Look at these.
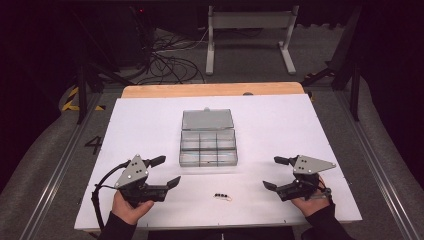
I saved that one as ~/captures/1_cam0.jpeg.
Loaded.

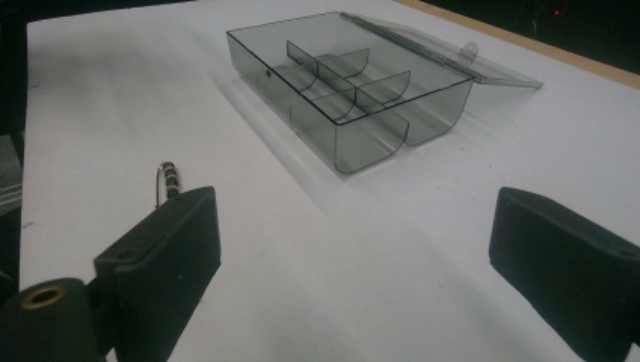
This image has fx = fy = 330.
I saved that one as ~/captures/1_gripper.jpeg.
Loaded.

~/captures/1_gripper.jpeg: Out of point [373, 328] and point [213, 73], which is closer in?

Point [373, 328].

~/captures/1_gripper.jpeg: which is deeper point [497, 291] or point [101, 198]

Point [101, 198].

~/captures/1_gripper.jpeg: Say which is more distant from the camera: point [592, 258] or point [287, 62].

Point [287, 62].

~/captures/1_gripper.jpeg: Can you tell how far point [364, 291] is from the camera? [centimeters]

16.2cm.

